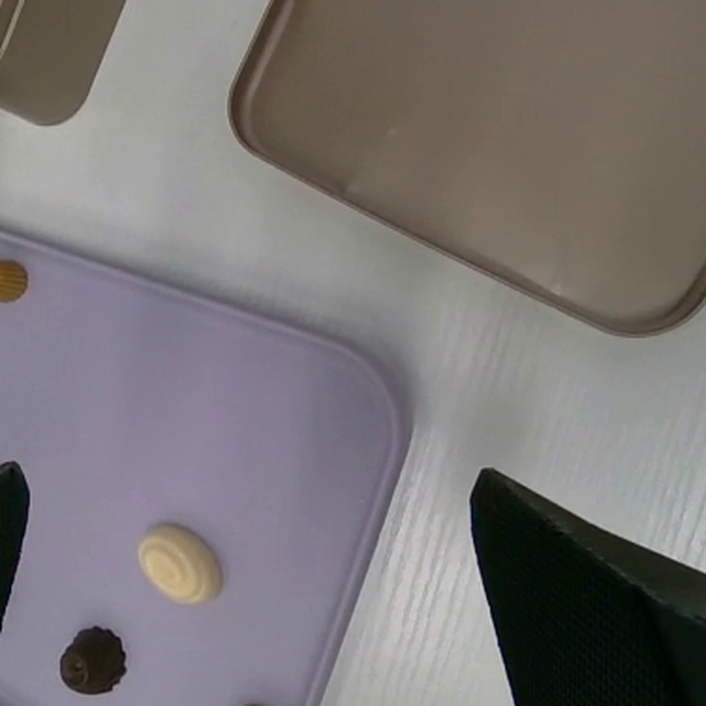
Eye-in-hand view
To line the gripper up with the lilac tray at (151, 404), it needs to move 4.4 centimetres left.
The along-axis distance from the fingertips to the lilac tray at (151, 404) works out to 11.4 centimetres.
